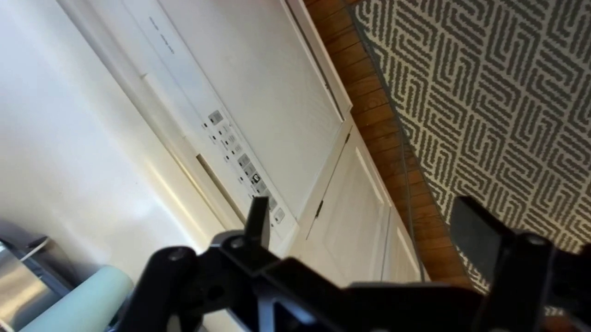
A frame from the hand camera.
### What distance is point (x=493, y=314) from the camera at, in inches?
2.9 inches.

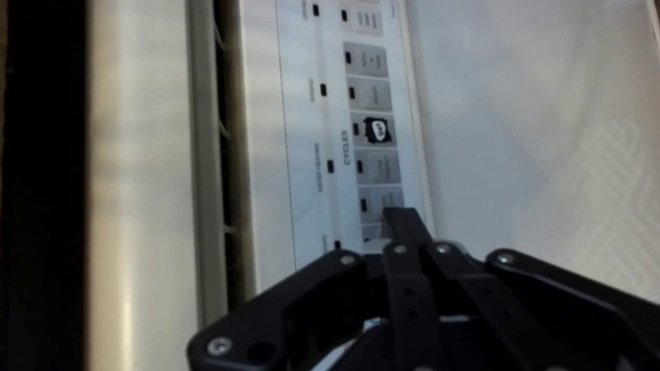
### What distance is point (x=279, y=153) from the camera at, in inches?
6.5 inches.

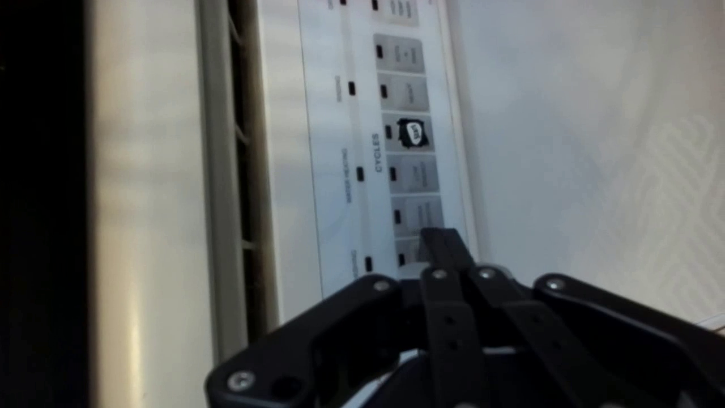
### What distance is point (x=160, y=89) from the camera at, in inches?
5.1 inches.

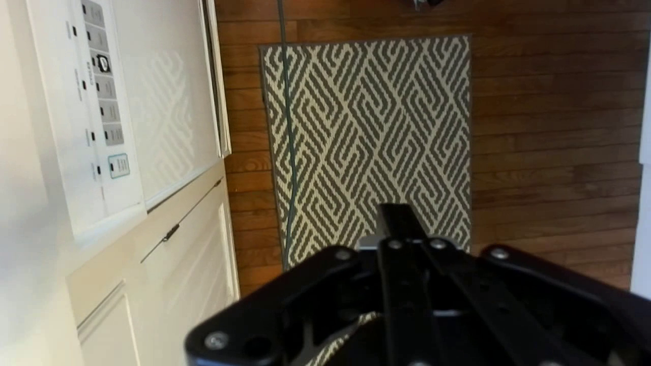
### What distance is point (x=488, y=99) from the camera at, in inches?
45.0 inches.

